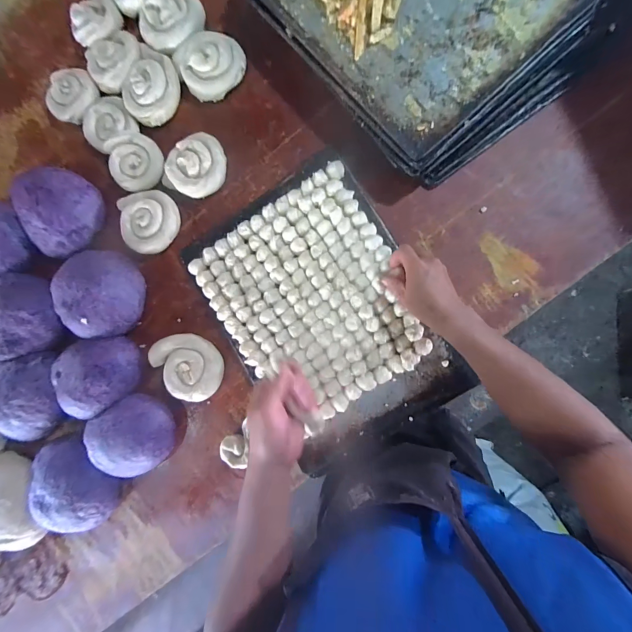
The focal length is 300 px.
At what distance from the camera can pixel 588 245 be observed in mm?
440

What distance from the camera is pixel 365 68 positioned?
459 mm

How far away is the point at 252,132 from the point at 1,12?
2.033ft

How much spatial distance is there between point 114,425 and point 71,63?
0.747m

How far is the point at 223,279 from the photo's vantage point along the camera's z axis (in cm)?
52.5

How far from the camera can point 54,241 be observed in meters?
0.579

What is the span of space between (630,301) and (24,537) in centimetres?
177.3

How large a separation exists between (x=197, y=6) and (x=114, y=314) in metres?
0.570

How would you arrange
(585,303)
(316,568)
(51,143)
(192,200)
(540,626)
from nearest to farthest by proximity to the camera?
(540,626) → (316,568) → (192,200) → (51,143) → (585,303)

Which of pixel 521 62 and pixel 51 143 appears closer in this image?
pixel 521 62

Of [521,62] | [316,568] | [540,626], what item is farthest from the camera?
[521,62]

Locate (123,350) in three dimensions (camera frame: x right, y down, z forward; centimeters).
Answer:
(-34.2, 6.4, 54.8)

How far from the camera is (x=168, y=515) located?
552 millimetres

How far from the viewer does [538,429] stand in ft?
1.051

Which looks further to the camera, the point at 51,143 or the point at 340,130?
the point at 51,143

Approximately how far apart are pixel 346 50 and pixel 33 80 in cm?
65.1

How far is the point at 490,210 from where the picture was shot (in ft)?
1.546

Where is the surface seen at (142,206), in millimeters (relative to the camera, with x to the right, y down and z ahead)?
(-310, -194, 557)

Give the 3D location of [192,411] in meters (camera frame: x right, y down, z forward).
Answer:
(-0.226, 0.179, 0.555)

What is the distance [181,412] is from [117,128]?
0.535 m

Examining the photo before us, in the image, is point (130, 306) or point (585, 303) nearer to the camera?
point (130, 306)

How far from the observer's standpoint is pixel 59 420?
60.2 cm

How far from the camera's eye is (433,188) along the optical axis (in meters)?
0.489
